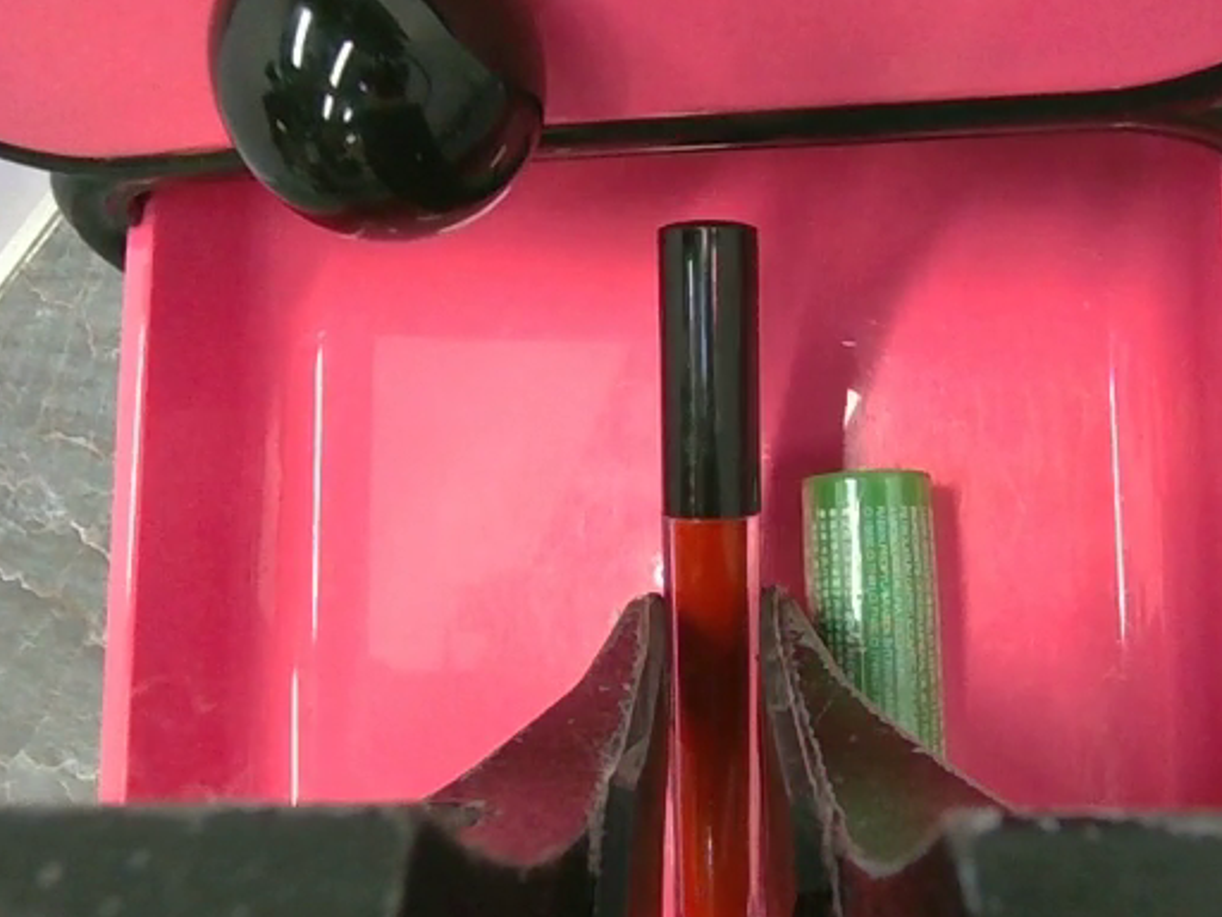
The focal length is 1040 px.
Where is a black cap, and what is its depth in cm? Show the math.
Pixel: (707, 249)
Edge pixels: (708, 223), (711, 516)
Size in pixels = √((711 - 708)² + (516 - 223)²) = 293 px
Actual size ≈ 3.7 cm
Depth = focal length × actual size / size in pixels = 1040 × 3.7 / 293 = 13.1 cm
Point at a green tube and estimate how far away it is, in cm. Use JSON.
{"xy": [869, 519], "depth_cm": 14.5}
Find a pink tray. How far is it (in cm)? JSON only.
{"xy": [392, 531], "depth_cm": 18.5}
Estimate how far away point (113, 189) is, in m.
0.160
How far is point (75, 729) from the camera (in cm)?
27.3
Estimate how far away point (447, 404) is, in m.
0.185
